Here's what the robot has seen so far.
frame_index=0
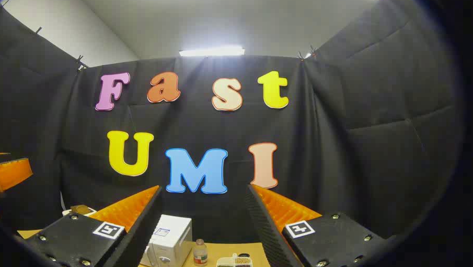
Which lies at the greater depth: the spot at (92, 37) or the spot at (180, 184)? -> spot at (92, 37)
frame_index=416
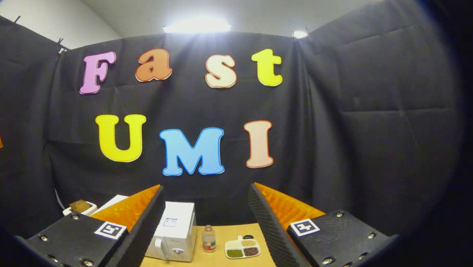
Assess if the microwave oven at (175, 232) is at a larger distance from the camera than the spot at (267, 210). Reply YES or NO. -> YES
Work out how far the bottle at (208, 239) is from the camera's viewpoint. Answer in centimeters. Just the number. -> 54.4
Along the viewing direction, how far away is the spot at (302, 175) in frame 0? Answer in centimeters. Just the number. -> 88.0
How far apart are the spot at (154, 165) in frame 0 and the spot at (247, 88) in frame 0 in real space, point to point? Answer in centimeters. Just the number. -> 76.3
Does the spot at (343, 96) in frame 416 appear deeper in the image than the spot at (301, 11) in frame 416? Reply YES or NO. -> NO
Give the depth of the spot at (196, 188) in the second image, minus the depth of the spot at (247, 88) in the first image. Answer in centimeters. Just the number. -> -13.8
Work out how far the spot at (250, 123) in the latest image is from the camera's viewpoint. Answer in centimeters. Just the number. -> 91.3
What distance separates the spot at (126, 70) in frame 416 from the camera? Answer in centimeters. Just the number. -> 76.4
